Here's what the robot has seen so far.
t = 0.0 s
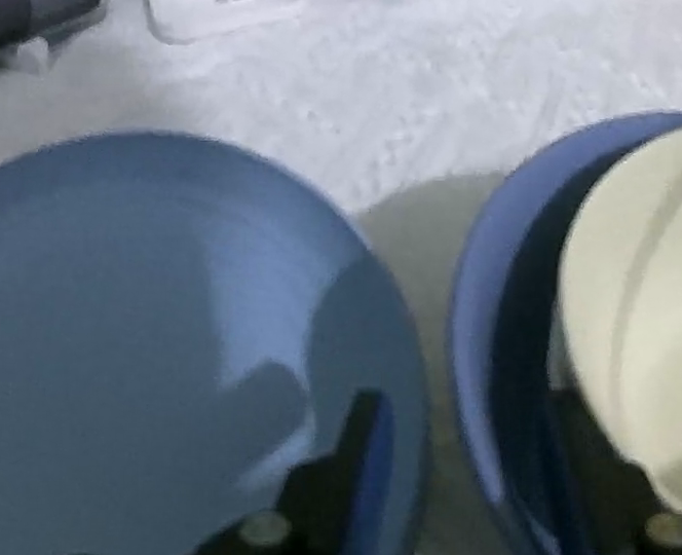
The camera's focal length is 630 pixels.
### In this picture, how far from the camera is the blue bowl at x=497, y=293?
about 12.5 centimeters

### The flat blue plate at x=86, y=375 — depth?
about 19.2 centimeters

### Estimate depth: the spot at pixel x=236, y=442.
about 18.3 centimeters

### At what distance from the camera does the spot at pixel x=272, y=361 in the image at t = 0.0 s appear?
about 19.3 centimeters

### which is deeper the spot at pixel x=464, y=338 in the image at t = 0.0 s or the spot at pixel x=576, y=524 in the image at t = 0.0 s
the spot at pixel x=464, y=338 in the image at t = 0.0 s

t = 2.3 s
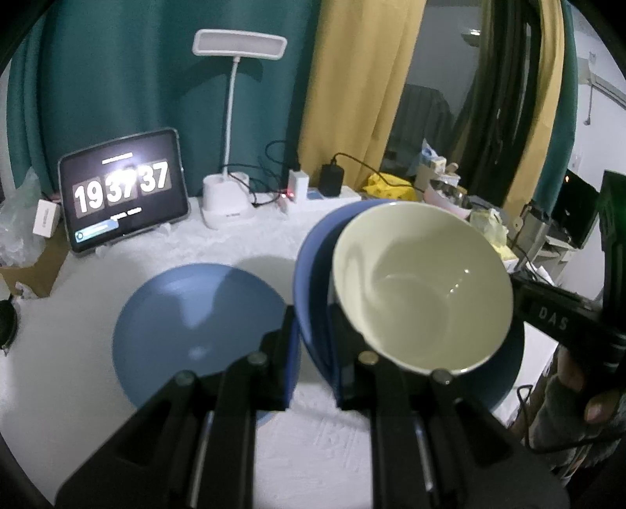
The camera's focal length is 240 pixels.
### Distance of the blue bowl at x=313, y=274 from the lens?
about 12.8 centimeters

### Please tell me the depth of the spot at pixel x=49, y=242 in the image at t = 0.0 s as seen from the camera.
about 20.9 centimeters

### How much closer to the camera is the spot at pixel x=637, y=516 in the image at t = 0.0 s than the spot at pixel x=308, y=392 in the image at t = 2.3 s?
13.7 centimeters

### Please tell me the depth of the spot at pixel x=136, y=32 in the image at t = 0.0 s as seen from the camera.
about 35.1 centimeters

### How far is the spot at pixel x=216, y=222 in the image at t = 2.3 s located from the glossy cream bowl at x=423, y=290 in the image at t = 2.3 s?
about 36.0 centimeters

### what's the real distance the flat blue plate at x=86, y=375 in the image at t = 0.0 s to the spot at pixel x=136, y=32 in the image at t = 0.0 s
about 24.2 centimeters

